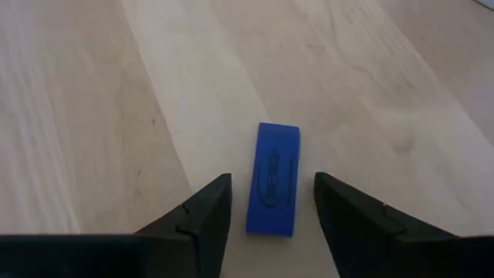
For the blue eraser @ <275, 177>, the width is 1.9 centimeters.
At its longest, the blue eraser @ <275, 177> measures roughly 4.6 centimeters.
